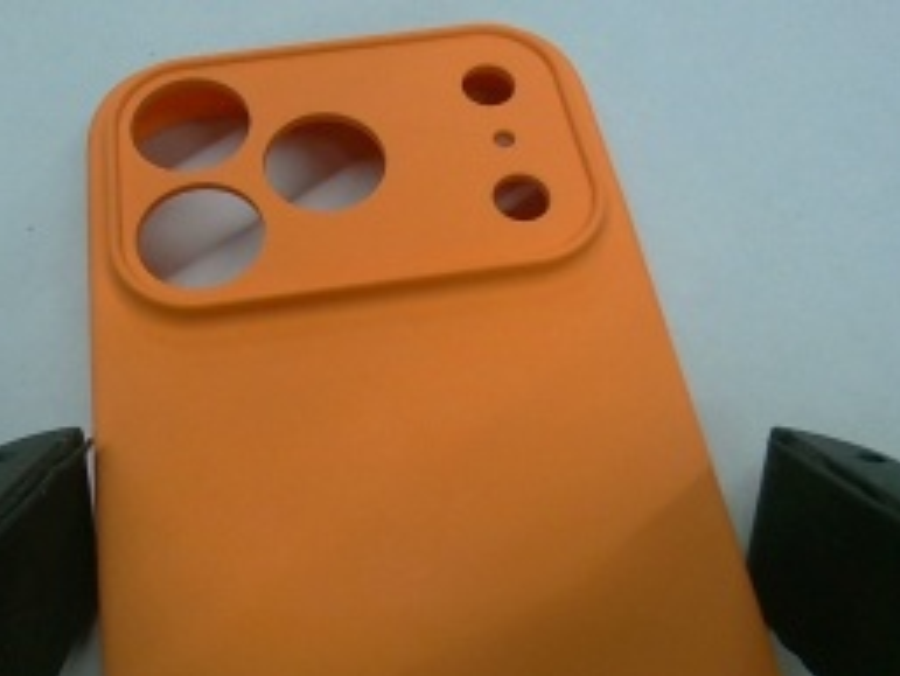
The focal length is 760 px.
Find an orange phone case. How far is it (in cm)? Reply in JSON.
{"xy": [407, 492], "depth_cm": 8.5}
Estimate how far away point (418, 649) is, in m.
0.08
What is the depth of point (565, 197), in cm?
9.8
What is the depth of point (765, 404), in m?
0.11
